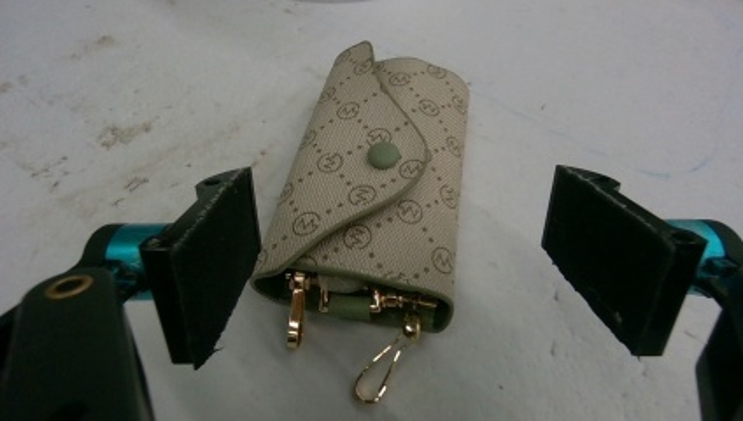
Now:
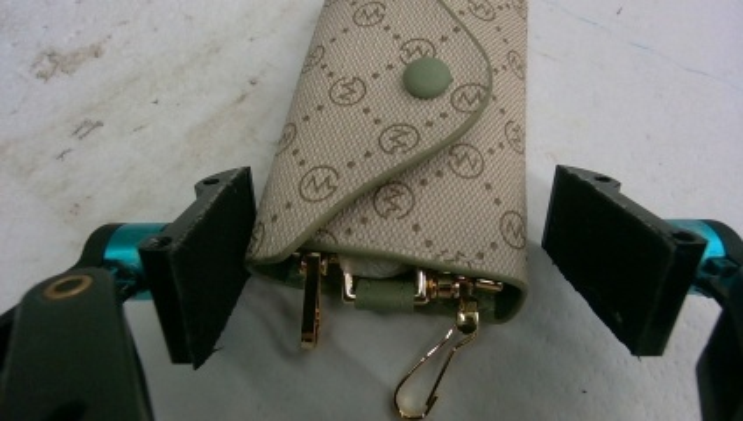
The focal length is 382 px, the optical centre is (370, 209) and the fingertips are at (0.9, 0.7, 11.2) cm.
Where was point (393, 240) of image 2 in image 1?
[355, 263]
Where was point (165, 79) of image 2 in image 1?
[197, 149]
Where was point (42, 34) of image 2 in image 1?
[108, 114]
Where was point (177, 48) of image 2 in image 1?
[208, 126]
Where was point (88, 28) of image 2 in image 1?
[142, 111]
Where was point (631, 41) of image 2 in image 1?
[551, 129]
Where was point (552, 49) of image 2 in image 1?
[491, 134]
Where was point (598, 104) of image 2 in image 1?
[523, 175]
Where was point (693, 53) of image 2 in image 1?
[596, 139]
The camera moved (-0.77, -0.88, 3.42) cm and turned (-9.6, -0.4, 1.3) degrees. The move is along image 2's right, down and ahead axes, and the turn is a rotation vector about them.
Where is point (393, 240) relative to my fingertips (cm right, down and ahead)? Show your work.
Match in image 1: (355, 263)
Lens distortion: small
With the camera's turn undone = (355, 263) rotated by (9.6, 0.4, -1.3) degrees = (358, 199)
Parallax in y = 199 − 240 = -41 px
Pixels from centre = 199 − 209 = -10 px
Depth = (focal length × move down − pixels from centre × move ahead) ÷ parallax = (382 × (-0.88) − (-10) × 3.42) ÷ (-41) = (-336.16 − (-34.2)) ÷ (-41) = -301.96 ÷ (-41) = 7.4 cm
Right of the camera = (x − centre x) × depth ÷ focal length = (393 − 370) × 7.4 ÷ 382 = 0.4 cm
Down from the camera = (y − centre y) × depth ÷ focal length = (240 − 209) × 7.4 ÷ 382 = 0.6 cm
Offset = (right, down, depth) − fingertips = (0.4, 0.6, 7.4) − (0.9, 0.7, 11.2) = (-0.5, -0.1, -3.8) cm
If I closed now, would that point be between the fingertips? maybe
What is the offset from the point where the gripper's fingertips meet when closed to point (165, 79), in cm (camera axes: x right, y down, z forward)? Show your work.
Match in image 1: (197, 149)
Lens distortion: small
With the camera's turn undone = (197, 149) rotated by (9.6, 0.4, -1.3) degrees = (191, 85)
Parallax in x = 191 − 165 = 26 px
Pixels from centre = 191 − 370 = -179 px
Depth = (focal length × move right − pixels from centre × move ahead) ÷ parallax = (382 × (-0.77) − (-179) × 3.42) ÷ 26 = (-294.14 − (-612.18)) ÷ 26 = 318.04 ÷ 26 = 12.2 cm
Right of the camera = (x − centre x) × depth ÷ focal length = (165 − 370) × 12.2 ÷ 382 = -6.5 cm
Down from the camera = (y − centre y) × depth ÷ focal length = (79 − 209) × 12.2 ÷ 382 = -4.2 cm
Offset = (right, down, depth) − fingertips = (-6.5, -4.2, 12.2) − (0.9, 0.7, 11.2) = (-7.4, -4.9, 1.0) cm
If I closed now, would that point be between the fingertips? no
